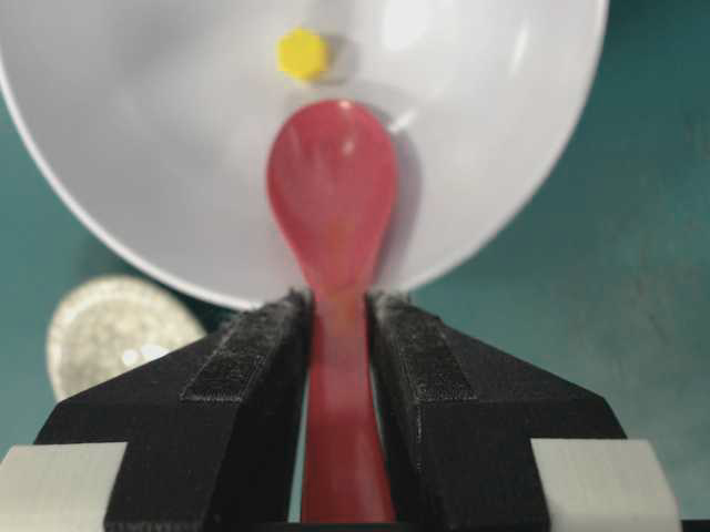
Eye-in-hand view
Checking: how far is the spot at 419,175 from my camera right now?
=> The distance from the camera to the spot at 419,175 is 21.0 centimetres.
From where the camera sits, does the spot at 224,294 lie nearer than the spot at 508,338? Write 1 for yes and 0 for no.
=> 1
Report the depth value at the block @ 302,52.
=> The block @ 302,52 appears at a camera distance of 22.7 centimetres.
